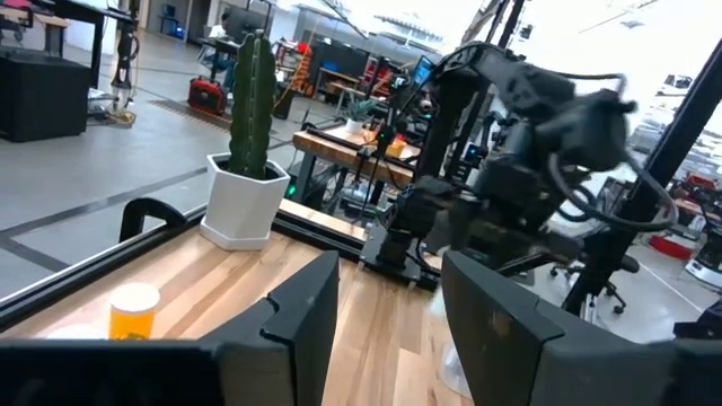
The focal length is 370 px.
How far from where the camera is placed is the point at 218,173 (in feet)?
1.951

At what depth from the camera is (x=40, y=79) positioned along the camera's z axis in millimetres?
2670

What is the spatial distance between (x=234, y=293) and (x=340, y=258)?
0.253m

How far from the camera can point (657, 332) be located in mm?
2964

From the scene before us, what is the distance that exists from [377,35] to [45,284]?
4.899 metres

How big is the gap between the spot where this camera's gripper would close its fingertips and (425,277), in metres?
0.652

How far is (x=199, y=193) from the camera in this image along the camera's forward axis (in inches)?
113.89

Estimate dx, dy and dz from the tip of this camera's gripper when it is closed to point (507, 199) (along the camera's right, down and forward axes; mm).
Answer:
(151, -27, 298)

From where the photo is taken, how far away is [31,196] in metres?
2.130

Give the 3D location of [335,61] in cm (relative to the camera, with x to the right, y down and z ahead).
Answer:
(-37.0, -193.2, 487.6)

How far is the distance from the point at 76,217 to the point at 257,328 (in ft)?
8.594

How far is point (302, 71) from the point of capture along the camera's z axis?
16.355 ft

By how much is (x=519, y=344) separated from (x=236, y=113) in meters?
0.619

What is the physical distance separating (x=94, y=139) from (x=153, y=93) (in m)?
2.314

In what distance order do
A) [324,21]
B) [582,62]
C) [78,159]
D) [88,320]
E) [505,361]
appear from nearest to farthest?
[505,361]
[88,320]
[78,159]
[582,62]
[324,21]

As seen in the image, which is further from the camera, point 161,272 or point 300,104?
point 300,104

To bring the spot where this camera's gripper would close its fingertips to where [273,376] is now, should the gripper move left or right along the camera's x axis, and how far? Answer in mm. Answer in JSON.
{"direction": "left", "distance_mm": 22}

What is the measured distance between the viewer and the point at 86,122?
3.220m

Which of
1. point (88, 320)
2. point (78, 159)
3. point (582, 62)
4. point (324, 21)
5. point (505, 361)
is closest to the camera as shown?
point (505, 361)

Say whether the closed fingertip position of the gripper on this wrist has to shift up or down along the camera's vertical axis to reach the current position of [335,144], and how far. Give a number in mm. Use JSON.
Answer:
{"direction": "up", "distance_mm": 332}

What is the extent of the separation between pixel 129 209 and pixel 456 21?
15.633 feet

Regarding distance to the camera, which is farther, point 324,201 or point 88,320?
point 324,201

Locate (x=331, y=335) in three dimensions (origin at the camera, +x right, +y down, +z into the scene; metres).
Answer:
(-0.008, 0.032, 0.091)

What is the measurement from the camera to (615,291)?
3458 millimetres

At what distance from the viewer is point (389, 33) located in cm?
468.0

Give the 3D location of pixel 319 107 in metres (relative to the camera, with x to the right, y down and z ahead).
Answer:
(-0.598, -1.350, 5.027)
